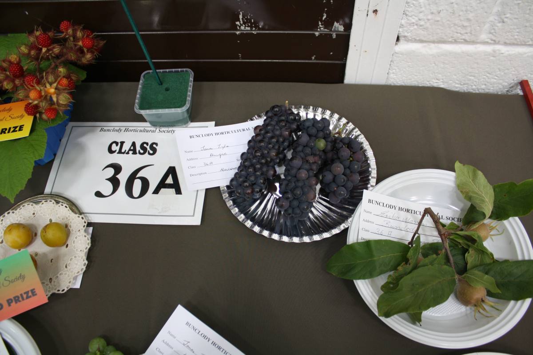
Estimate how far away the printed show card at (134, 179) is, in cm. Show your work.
Edges: (45, 184), (205, 190)
Real span: about 33.8 cm
Span in pixels = sqrt((205 - 45)^2 + (190 - 184)^2) = 160 px
Focal length: about 320 px
Depth = focal length * real span / span in pixels = 320 * 33.8 / 160 = 67.6 cm
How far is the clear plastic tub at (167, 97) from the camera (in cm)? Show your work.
Edges: (135, 98), (191, 98)
Real span: about 12.3 cm
Span in pixels = 191 - 135 = 56 px
Depth = focal length * real span / span in pixels = 320 * 12.3 / 56 = 70.3 cm
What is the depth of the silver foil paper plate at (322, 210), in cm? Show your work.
Edges: (351, 122), (257, 233)
Real span: about 27.2 cm
Span in pixels = sqrt((351 - 257)^2 + (233 - 122)^2) = 145 px
Depth = focal length * real span / span in pixels = 320 * 27.2 / 145 = 60.0 cm
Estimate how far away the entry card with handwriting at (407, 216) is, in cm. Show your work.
Edges: (359, 214), (460, 222)
Real span: about 17.4 cm
Span in pixels = sqrt((460 - 359)^2 + (222 - 214)^2) = 101 px
Depth = focal length * real span / span in pixels = 320 * 17.4 / 101 = 55.1 cm
